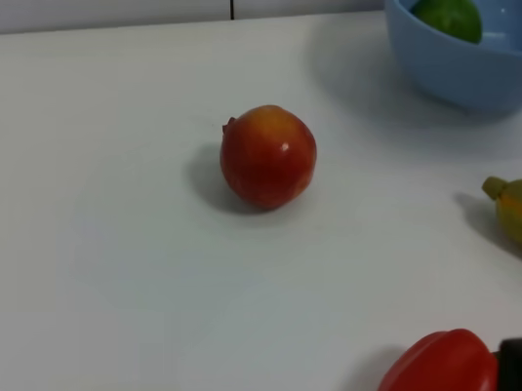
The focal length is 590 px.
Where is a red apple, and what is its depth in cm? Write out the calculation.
Pixel: (267, 145)
Edge pixels: (268, 105), (268, 208)
Size in the image = 208 - 105 = 103 px
Real size ≈ 7.7 cm
Distance from the camera = focal length · real size / size in the image = 590 · 7.7 / 103 = 44.1 cm
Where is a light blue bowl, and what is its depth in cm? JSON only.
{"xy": [501, 73], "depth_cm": 44.7}
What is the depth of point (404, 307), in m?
0.404
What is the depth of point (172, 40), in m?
0.619
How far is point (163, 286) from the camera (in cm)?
41.5
